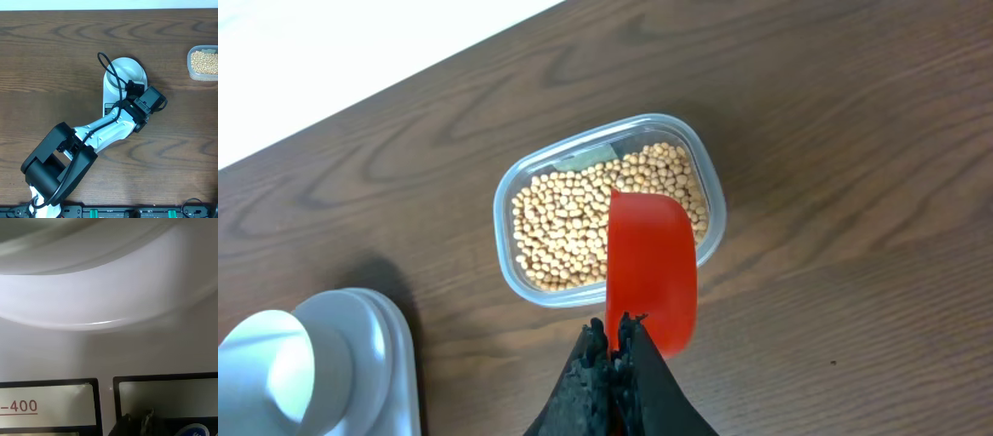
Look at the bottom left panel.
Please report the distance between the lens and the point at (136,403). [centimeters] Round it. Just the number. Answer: 9
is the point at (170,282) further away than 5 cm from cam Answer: Yes.
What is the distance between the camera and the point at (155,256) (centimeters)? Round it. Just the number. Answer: 9
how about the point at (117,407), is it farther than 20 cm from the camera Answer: No.
